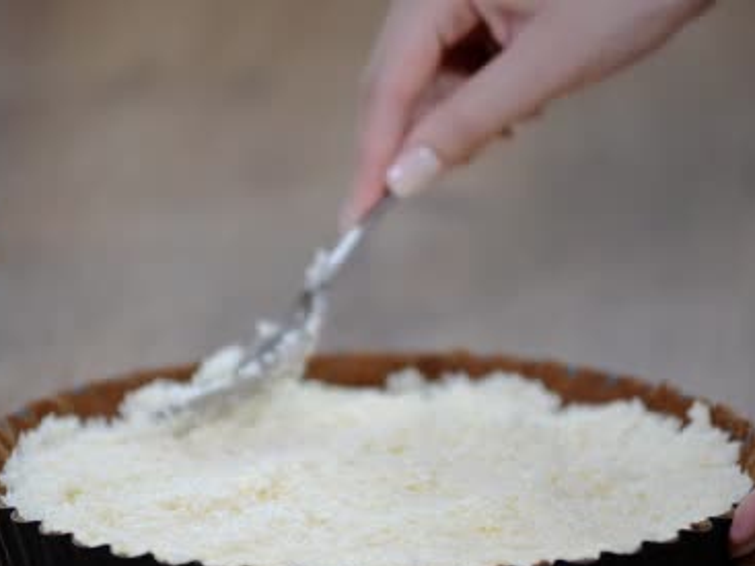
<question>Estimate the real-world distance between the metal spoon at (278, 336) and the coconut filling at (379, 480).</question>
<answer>127 mm</answer>
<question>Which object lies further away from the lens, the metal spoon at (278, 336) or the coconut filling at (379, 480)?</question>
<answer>the metal spoon</answer>
